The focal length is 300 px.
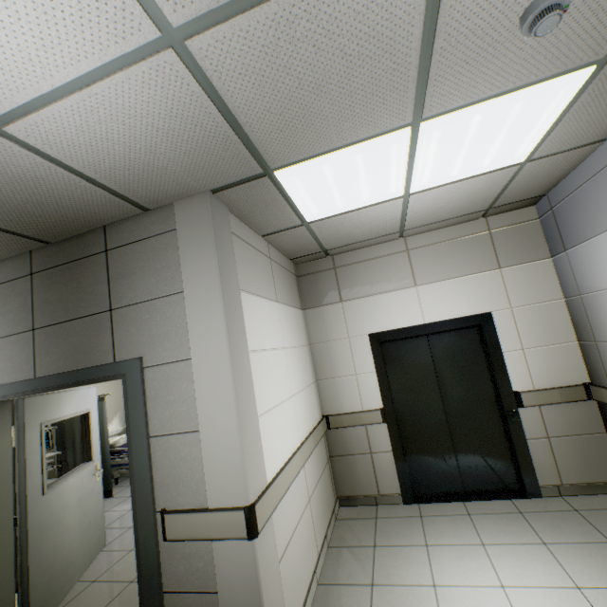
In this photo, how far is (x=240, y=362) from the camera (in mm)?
2150

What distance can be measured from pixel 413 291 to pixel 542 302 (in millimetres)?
1435

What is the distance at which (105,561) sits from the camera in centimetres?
361

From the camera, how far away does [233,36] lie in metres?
1.21

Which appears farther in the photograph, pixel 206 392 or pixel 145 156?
pixel 206 392

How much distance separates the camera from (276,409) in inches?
105

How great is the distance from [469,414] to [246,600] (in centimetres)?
312

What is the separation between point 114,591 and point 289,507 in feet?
7.37

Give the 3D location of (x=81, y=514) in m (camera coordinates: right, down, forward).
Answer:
(-2.57, 2.44, 3.51)

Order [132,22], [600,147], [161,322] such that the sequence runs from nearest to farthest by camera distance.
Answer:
[132,22], [161,322], [600,147]

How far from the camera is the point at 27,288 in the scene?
2631mm

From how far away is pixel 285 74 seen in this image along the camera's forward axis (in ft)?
4.63

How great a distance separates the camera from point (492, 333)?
3.67 meters

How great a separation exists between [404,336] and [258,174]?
276cm

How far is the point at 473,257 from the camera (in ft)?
12.6

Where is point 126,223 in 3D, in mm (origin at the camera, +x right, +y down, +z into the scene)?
(-1410, -639, 2420)

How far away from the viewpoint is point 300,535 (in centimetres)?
260

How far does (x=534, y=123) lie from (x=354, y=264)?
7.91 ft

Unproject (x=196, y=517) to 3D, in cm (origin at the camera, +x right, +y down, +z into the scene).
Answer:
(-68, 137, 195)

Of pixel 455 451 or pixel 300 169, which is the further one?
pixel 455 451

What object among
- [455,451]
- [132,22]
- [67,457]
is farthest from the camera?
[67,457]

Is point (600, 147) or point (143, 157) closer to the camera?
point (143, 157)

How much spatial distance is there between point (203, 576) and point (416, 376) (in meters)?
3.04
